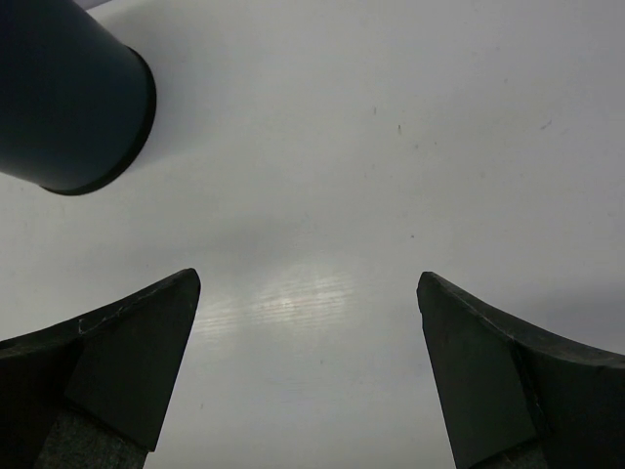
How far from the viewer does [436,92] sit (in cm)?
42.2

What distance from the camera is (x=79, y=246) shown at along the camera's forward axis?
499 mm

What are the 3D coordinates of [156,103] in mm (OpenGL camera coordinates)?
(-221, 173, -512)

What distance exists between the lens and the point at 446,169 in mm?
404

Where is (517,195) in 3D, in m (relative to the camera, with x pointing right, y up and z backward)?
(0.197, 0.036, -0.383)

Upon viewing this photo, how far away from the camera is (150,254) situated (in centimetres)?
47.1

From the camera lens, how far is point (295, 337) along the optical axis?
41.0cm

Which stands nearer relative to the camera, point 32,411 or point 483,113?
point 32,411

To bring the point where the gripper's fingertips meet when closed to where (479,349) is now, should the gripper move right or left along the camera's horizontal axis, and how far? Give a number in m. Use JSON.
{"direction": "right", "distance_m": 0.044}

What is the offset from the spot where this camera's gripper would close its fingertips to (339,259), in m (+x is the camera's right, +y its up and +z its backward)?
(0.025, -0.011, -0.265)

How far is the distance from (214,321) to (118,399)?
0.353m

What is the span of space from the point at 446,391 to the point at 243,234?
0.356 metres

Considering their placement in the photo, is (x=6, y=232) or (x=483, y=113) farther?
(x=6, y=232)

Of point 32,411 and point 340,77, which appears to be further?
point 340,77

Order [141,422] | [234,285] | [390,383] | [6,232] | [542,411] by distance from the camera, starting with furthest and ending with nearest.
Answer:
[6,232] > [234,285] > [390,383] > [141,422] > [542,411]

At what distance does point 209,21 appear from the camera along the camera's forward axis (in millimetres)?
517

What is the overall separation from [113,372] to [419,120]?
1.303 ft

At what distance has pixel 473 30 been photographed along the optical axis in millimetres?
425

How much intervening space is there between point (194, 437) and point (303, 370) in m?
0.145

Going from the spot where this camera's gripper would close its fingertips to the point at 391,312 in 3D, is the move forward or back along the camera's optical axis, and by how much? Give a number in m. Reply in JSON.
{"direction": "forward", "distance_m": 0.242}

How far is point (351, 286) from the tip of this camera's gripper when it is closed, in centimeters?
26.2

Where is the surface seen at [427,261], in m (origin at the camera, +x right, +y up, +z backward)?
(0.108, -0.030, -0.392)

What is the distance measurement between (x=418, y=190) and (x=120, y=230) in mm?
372

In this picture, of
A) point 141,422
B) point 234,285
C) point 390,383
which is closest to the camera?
point 141,422

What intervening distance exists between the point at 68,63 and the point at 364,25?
328 millimetres

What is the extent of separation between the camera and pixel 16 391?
0.063 m

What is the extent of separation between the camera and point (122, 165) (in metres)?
0.498
